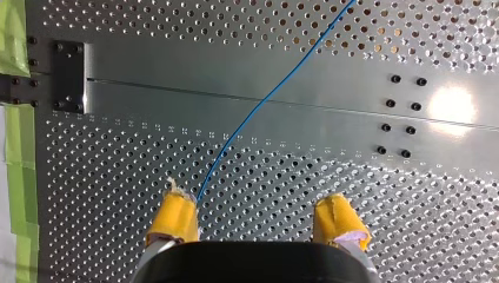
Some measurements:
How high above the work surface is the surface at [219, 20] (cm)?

0.0

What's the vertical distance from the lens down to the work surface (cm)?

47.1

